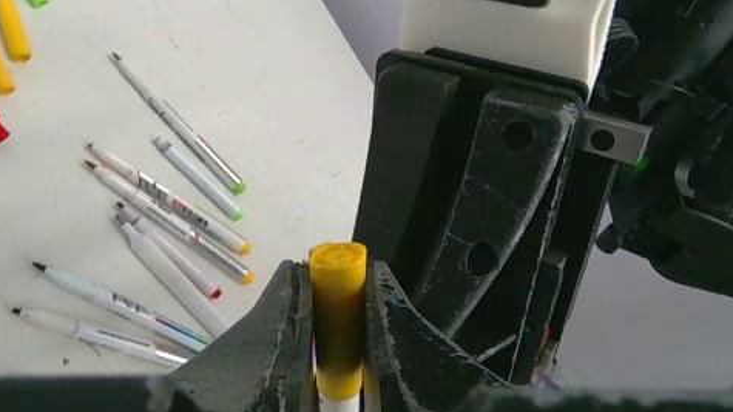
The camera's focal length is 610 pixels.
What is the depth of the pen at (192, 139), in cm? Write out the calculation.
True size ≈ 13.6 cm
Opposite edges: (110, 54), (243, 192)
Size in the image = √((243 − 110)² + (192 − 54)²) = 192 px
Depth = focal length × true size / size in the image = 610 × 13.6 / 192 = 43.2 cm
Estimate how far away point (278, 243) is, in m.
0.471
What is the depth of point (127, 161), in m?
0.397
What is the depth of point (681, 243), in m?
0.231
